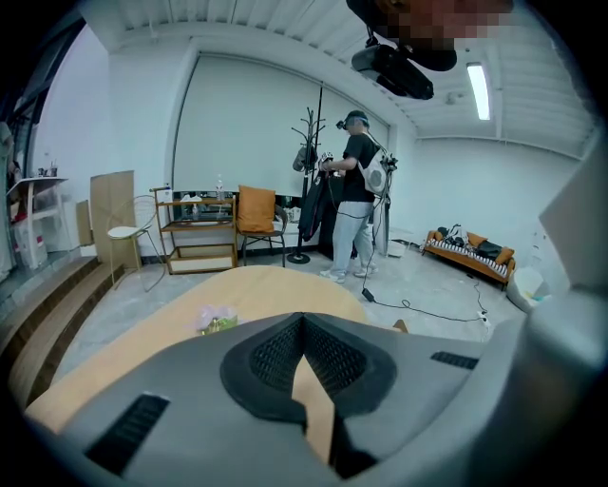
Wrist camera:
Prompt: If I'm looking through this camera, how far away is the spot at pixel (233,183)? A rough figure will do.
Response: The depth is 1.5m.

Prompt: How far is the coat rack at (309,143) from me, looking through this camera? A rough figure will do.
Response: Maybe 1.4m.

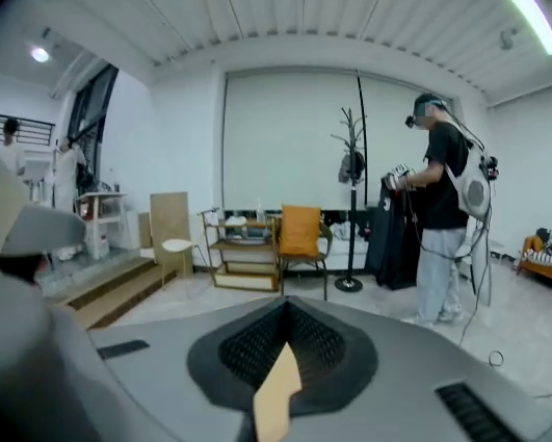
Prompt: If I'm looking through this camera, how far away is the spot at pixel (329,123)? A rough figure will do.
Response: The depth is 1.6m.

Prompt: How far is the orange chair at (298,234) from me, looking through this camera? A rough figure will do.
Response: Maybe 1.5m.

